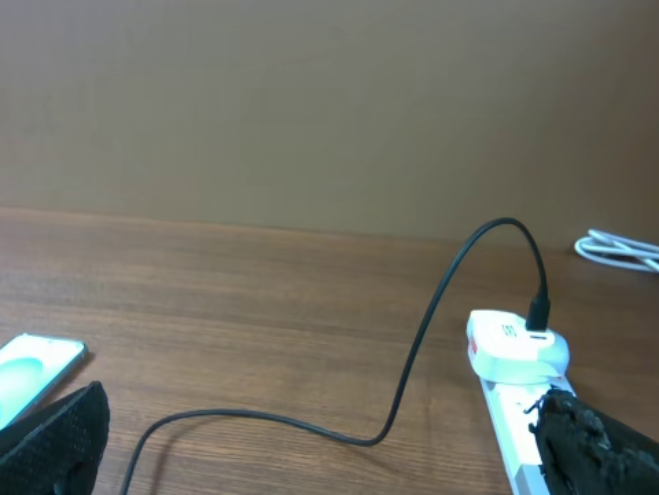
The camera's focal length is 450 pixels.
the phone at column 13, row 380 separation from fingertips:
34.9 centimeters
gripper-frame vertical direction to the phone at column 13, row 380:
down
